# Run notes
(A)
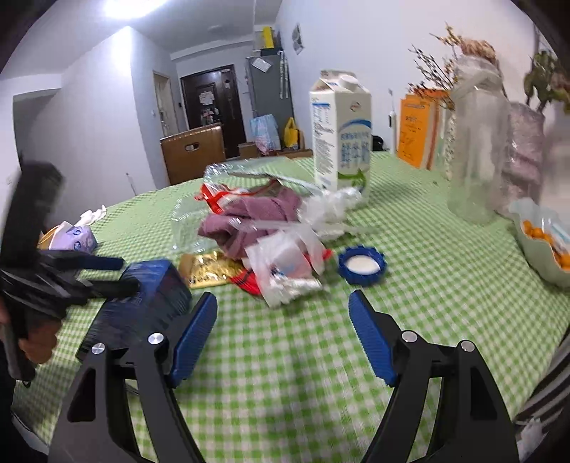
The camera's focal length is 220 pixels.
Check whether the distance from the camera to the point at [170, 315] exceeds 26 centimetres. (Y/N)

N.

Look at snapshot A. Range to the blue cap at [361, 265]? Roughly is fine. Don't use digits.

Twenty-three centimetres.

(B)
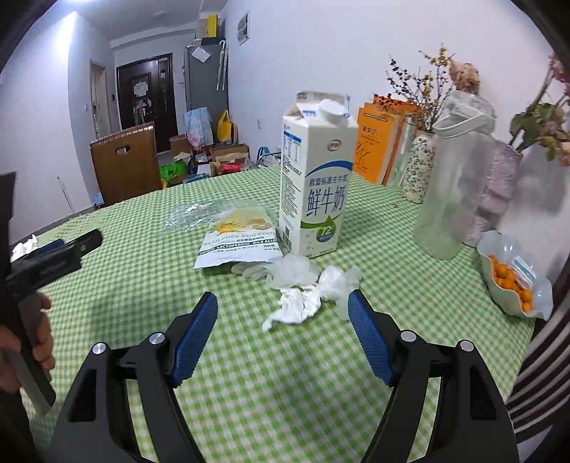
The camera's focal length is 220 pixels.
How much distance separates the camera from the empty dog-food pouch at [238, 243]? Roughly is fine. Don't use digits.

Thirty-two centimetres.

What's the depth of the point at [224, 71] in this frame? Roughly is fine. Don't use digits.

Two hundred sixteen centimetres.

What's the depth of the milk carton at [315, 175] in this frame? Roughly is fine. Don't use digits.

Twenty-four centimetres.

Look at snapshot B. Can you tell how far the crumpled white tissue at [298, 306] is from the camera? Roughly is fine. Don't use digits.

Twenty-five centimetres.

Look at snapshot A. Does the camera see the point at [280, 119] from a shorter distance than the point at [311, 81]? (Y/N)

N.

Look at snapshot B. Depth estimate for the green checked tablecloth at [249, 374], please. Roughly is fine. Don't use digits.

Nineteen centimetres.

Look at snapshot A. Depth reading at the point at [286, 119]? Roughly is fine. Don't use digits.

Two hundred seventy-three centimetres.

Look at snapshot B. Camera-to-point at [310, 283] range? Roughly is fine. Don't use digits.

Twenty-six centimetres.

